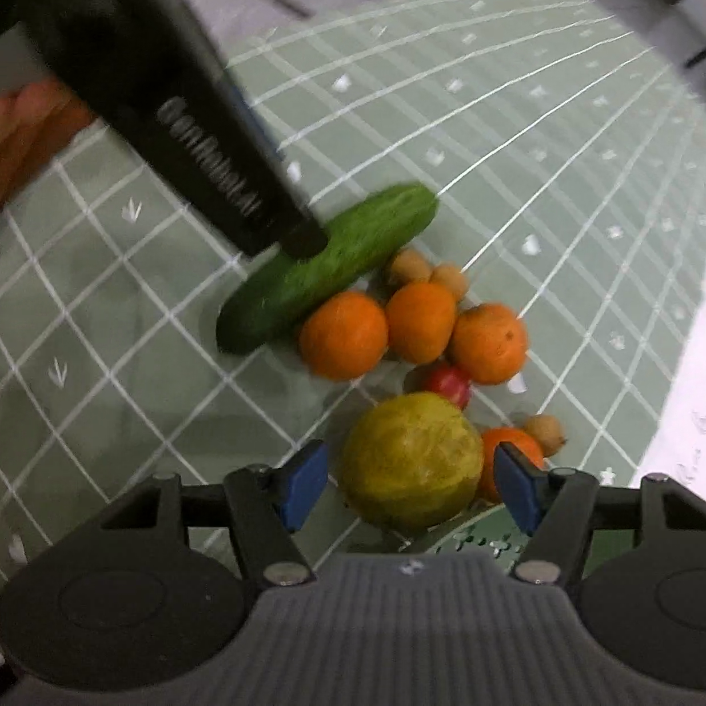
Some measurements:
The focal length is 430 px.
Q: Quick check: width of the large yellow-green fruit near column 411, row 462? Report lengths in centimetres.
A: Roughly 6.6 centimetres
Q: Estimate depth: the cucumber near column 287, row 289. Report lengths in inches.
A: Roughly 7.9 inches
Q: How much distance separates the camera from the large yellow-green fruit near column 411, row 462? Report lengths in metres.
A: Roughly 0.175 metres
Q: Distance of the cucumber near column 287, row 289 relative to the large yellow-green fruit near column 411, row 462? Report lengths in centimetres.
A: Roughly 10.1 centimetres
